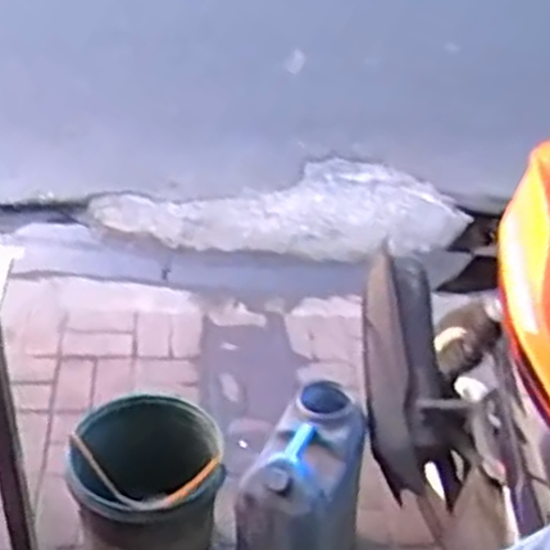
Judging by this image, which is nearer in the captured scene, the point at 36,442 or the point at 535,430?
the point at 535,430

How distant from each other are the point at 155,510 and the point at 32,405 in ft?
2.320

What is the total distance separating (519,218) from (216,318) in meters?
1.217

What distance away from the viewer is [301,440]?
1602 millimetres

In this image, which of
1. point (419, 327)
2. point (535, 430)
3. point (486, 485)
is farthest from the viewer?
point (419, 327)

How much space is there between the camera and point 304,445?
159.9 centimetres

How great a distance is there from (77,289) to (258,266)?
1.941 ft

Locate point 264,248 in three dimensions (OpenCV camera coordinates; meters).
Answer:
(-0.034, -0.087, 2.748)

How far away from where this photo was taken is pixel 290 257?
9.094 ft

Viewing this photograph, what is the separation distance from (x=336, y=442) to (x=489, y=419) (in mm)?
386

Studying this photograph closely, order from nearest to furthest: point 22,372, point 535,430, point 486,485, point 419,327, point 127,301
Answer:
point 535,430
point 486,485
point 419,327
point 22,372
point 127,301

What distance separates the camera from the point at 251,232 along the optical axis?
2762 mm

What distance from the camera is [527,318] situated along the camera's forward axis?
134.7 centimetres

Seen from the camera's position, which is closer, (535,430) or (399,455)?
(535,430)

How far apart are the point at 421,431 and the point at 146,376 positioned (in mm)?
879

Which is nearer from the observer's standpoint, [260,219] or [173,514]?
[173,514]

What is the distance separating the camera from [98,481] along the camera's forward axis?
5.041 feet

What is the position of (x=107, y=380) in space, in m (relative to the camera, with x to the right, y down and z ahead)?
(-0.461, 0.289, 2.290)

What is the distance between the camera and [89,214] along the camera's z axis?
9.014 feet

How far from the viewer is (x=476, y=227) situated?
5.849 ft

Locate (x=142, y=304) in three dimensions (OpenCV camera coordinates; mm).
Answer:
(-403, 90, 2558)

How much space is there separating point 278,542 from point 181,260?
1.364 meters

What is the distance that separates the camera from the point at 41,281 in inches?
102.09
